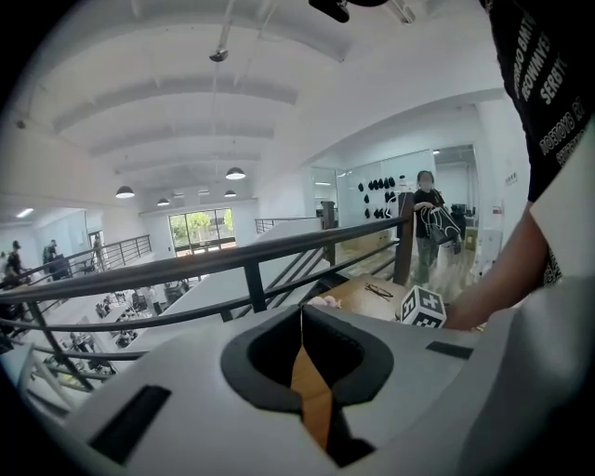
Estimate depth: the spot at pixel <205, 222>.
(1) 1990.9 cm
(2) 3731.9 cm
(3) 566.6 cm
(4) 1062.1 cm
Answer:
(3)
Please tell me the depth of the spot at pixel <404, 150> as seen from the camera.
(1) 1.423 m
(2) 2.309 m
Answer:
(2)
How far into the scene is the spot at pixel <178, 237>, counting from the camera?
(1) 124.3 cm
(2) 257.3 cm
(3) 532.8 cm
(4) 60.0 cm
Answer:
(3)
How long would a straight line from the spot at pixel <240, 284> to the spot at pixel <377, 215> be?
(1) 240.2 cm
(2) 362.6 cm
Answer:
(2)
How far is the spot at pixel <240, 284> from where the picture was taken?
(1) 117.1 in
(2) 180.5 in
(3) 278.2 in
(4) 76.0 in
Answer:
(4)
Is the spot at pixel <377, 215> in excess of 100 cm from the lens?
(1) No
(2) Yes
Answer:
(2)
